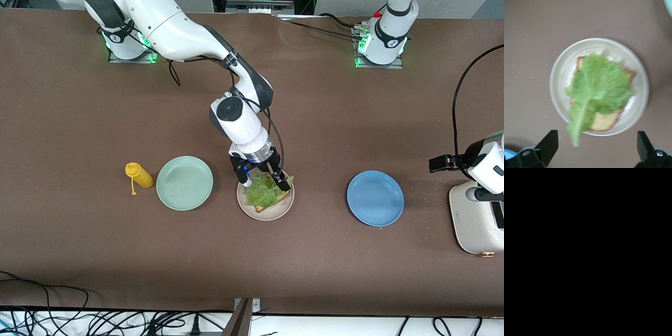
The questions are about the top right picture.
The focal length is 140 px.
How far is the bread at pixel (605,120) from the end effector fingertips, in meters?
0.11 m
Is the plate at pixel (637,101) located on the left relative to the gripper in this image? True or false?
false
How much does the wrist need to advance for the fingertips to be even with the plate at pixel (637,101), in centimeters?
11 cm
